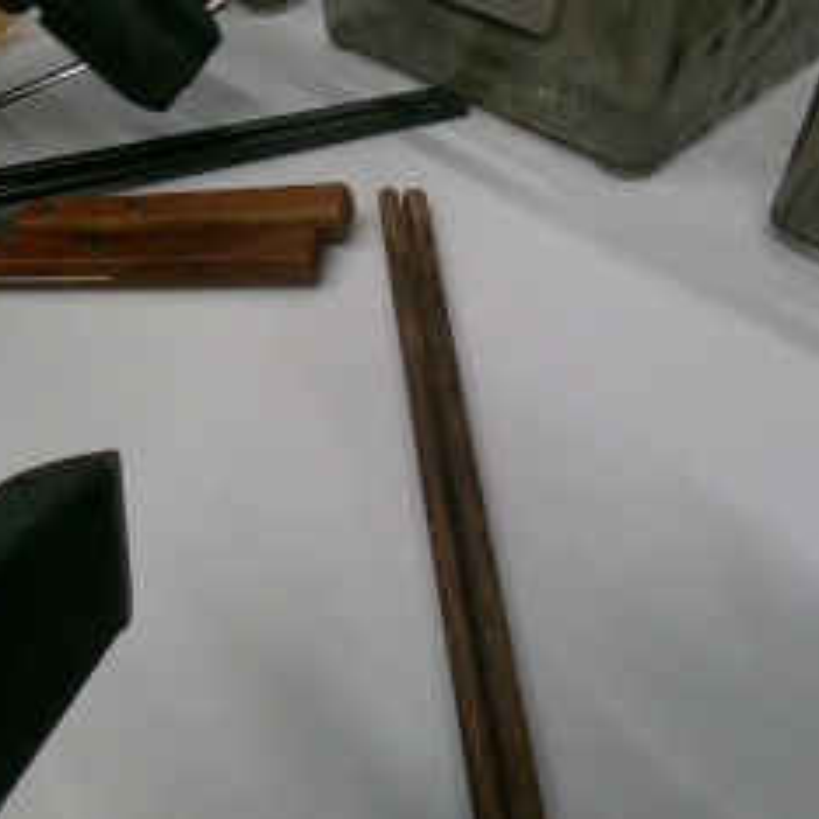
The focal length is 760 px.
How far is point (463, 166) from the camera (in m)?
0.238
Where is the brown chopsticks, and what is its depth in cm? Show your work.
Position in the image: (453, 488)
Endpoints: (427, 520), (485, 511)
Size in the image = √((485 − 427)² + (520 − 511)²) = 59 px
Real size ≈ 1.2 cm
Depth = focal length × real size / size in the image = 760 × 1.2 / 59 = 15.5 cm
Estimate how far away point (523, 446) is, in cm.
16.9
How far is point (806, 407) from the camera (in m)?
0.171
